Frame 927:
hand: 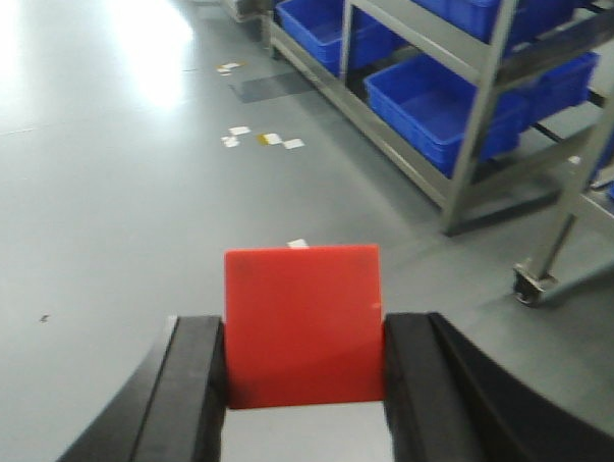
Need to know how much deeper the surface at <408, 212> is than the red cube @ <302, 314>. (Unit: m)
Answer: 1.50 m
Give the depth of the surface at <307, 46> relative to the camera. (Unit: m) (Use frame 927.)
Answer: 1.94 m
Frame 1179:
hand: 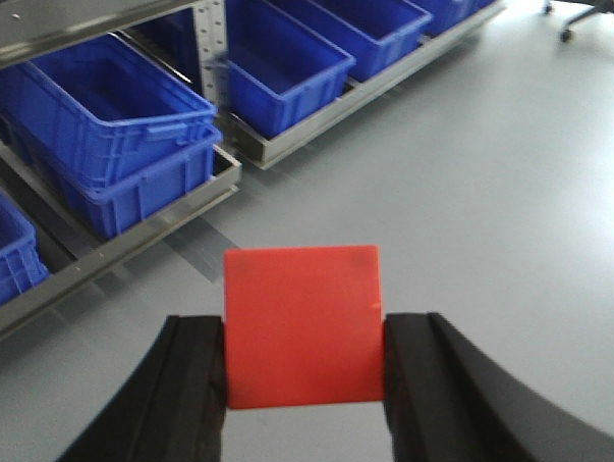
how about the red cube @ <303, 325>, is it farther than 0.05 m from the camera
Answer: yes
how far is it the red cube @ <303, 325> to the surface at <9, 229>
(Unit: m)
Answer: 1.09 m
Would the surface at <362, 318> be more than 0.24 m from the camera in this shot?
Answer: no
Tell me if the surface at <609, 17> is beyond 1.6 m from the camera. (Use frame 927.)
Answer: no
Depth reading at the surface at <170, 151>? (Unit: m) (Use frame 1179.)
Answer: 1.13 m
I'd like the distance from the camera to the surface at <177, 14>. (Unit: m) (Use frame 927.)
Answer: 2.62 m
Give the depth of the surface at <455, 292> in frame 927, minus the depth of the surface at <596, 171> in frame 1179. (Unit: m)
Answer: -0.37 m
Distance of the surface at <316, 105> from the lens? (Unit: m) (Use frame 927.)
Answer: 2.04 m
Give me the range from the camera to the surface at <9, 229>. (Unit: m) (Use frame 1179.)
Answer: 1.02 m
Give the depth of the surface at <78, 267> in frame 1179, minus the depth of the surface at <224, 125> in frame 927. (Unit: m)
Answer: -0.80 m
